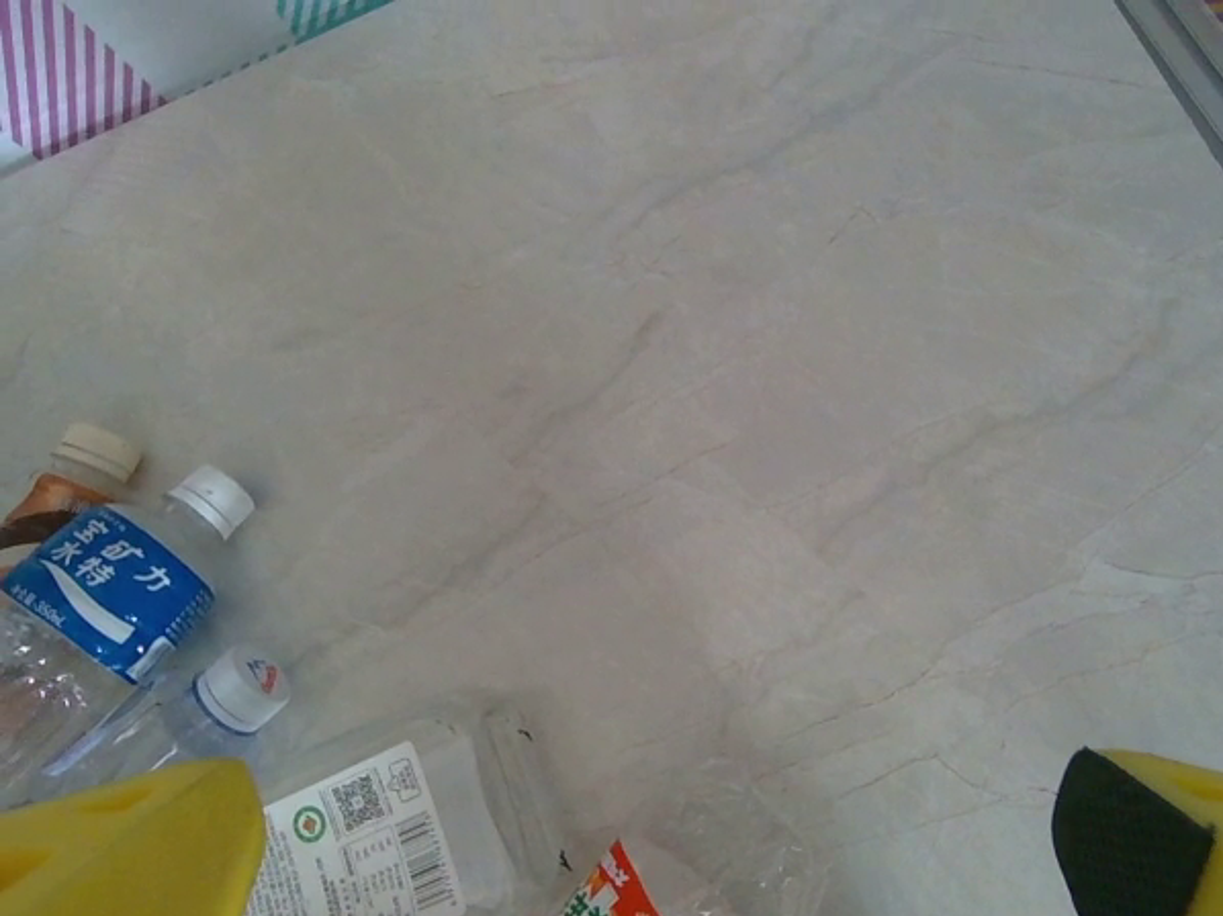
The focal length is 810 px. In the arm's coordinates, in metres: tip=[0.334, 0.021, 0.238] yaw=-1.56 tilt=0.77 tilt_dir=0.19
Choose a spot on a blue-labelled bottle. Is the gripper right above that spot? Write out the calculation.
Blue-labelled bottle: pixel (115, 587)
Where the gripper would land: (763, 756)
Gap right in the image ≈ -0.243 m
Gap up in the image ≈ 0.066 m
Image right, in the arm's axes = (cos(yaw), sin(yaw)) = (cos(-1.56), sin(-1.56)) = (0.011, -1.000)
Image up, in the arm's axes = (-sin(yaw), cos(yaw)) = (1.000, 0.011)
Move = gap right × image right + gap up × image up = -0.243 × (0.011, -1.000) + 0.066 × (1.000, 0.011) = (0.063, 0.244) m
Goal = tip + move = (0.334, 0.021) + (0.063, 0.244) = (0.397, 0.265) m
Length of the move = √(0.063² + 0.244²) = 0.252 m
Lined up (within 0.02 m)? 0.252 ≥ 0.02, so no
